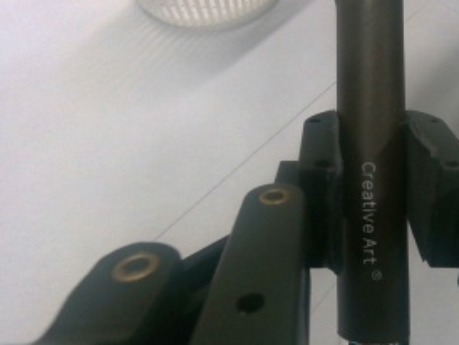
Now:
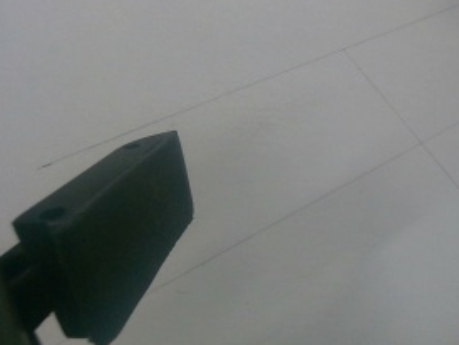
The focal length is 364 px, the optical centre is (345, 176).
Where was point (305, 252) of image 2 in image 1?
out of view
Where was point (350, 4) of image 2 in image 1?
[151, 171]
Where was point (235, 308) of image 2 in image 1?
out of view
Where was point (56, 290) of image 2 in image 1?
on the gripper
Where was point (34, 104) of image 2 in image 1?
out of view
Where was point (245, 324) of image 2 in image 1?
out of view
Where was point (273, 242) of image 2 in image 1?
out of view
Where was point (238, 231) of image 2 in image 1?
out of view
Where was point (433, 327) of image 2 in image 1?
out of view
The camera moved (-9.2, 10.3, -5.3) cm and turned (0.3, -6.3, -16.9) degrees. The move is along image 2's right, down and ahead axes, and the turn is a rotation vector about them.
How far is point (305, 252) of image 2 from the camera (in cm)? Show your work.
Same point in image 1: out of view, so can't triangulate
Depth ≈ 18.9 cm
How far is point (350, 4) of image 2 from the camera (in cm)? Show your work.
Same point in image 1: (151, 171)
Lens distortion: small
Corrected for the turn = (151, 171) rotated by (-0.3, 6.3, 16.9) degrees = (208, 125)
Shift in x = 208 - 350 = -142 px
Pixels from centre = 208 - 345 = -137 px
Depth = (focal length × move right - pixels from centre × move ahead) / shift = (364 × (-9.2) - (-137) × (-5.3)) / (-142) = (-3348.8 - 726.1) / (-142) = -4074.9 / (-142) = 28.7 cm
